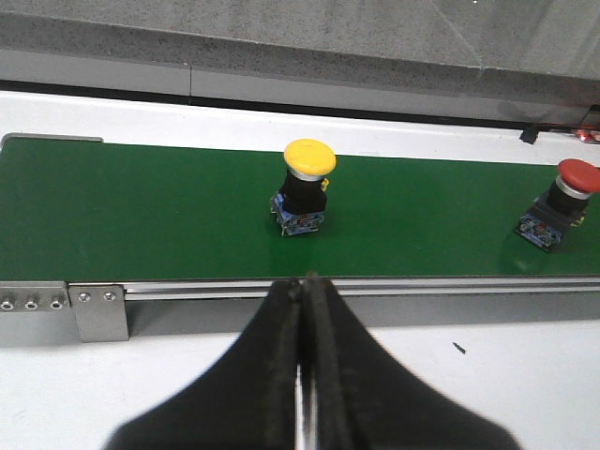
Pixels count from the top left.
Operator: From this photo, how wide is the yellow button at [309, 157]?
a) 1.5 inches
b) 3.2 inches
Robot: a
Operator: How far back from the lens is the yellow button at [309, 157]?
a) 8.1 inches
b) 20.7 inches
c) 12.9 inches
Robot: c
